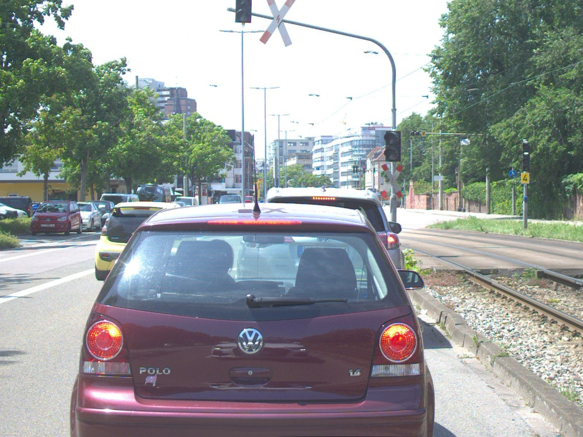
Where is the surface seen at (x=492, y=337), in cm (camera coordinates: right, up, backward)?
(214, -126, -1328)

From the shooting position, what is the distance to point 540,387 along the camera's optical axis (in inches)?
374

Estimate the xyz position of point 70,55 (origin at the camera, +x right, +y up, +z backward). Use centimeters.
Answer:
(-957, 701, -5433)

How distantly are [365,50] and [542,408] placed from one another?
2876cm

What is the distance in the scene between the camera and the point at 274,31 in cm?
2959

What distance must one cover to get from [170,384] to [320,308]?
2.32 feet

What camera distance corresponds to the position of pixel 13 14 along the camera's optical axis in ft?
167

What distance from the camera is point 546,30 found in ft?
231

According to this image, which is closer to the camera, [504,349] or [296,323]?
[296,323]

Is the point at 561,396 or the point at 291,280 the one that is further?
the point at 561,396

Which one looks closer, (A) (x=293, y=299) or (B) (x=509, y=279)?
(A) (x=293, y=299)

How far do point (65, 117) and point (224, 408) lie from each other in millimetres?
58842

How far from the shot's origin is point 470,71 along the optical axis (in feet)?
245

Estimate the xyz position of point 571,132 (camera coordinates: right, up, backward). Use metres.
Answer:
(15.22, 4.64, -67.71)

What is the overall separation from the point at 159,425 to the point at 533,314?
11.9m

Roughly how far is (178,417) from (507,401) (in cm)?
502

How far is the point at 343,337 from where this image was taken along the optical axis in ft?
17.1

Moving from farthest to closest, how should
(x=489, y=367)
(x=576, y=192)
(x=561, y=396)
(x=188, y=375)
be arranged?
(x=576, y=192) > (x=489, y=367) > (x=561, y=396) > (x=188, y=375)

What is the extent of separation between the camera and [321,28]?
30.0m

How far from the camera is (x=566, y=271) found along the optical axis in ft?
79.2

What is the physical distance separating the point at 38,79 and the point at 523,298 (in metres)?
34.9

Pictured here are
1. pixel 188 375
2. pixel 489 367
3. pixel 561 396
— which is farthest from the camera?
pixel 489 367

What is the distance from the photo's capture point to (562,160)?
221 feet
